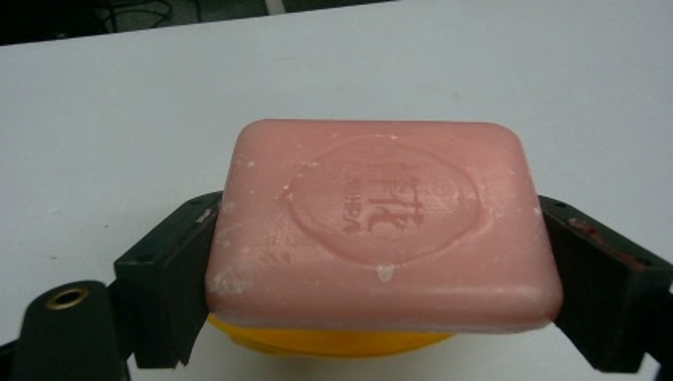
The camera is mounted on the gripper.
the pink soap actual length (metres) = 0.071
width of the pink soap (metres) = 0.049
